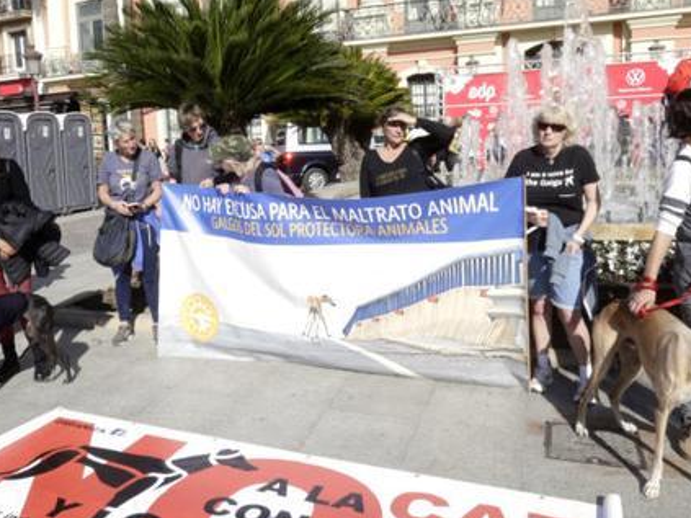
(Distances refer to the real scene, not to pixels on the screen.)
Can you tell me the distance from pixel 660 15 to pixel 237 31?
17.7 metres

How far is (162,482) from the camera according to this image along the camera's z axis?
3352 mm

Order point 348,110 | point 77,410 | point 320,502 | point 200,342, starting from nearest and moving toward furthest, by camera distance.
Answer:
1. point 320,502
2. point 77,410
3. point 200,342
4. point 348,110

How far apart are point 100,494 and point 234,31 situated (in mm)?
4962

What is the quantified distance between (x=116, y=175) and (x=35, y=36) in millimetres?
27017

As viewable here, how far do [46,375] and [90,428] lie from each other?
3.40 feet

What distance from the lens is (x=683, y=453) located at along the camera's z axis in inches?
149

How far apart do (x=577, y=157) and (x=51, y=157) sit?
1251 centimetres

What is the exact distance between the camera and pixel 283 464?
354 centimetres

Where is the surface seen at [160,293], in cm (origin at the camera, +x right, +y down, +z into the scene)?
(-137, 25, 518)

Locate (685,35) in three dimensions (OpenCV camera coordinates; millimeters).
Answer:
(9352, -6313, 21340)

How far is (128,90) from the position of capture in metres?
7.30

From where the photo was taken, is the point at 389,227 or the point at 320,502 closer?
the point at 320,502

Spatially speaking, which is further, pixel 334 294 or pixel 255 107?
pixel 255 107

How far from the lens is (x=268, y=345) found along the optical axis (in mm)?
4944

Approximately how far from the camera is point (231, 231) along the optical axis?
16.2 feet

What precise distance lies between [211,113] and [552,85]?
27.1 feet

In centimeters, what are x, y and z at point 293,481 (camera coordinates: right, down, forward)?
(-26, 103, 339)

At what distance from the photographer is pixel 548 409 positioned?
4.31 m

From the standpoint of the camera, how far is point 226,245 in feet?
16.3

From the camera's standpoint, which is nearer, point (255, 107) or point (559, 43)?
point (255, 107)

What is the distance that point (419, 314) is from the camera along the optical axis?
457 cm

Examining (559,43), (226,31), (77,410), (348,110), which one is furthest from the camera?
(559,43)
